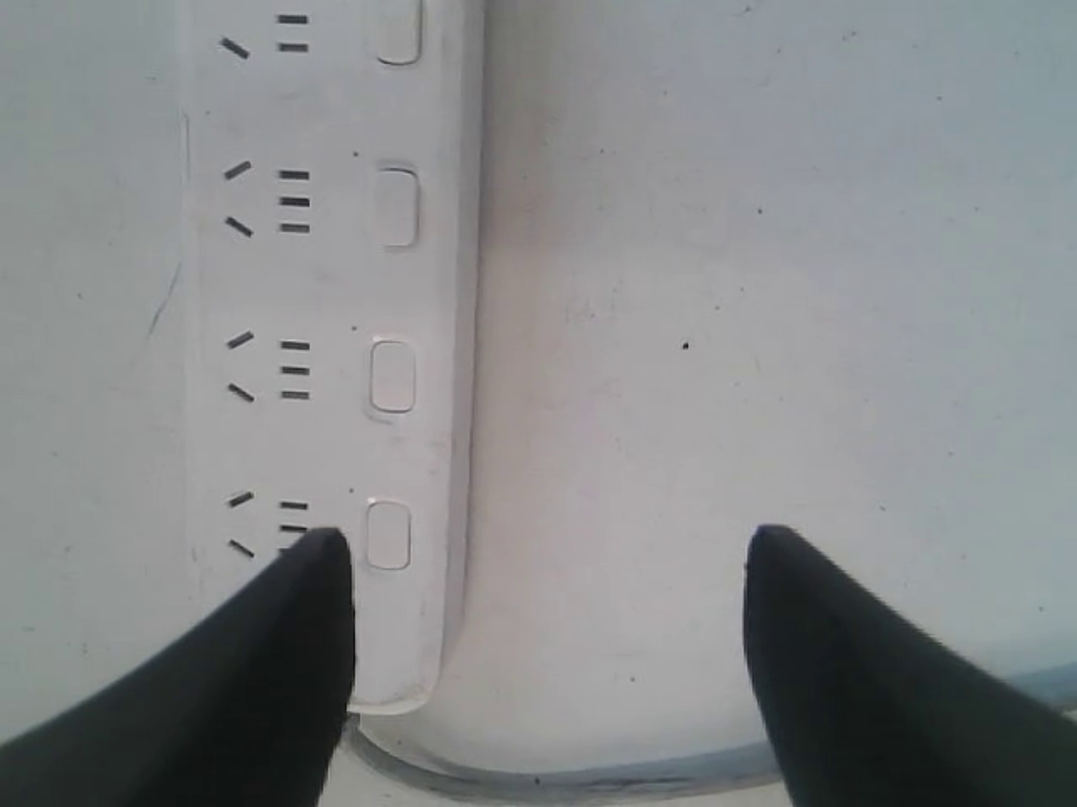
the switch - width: 11 mm
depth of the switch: 218 mm
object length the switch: 18 mm
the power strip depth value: 211 mm
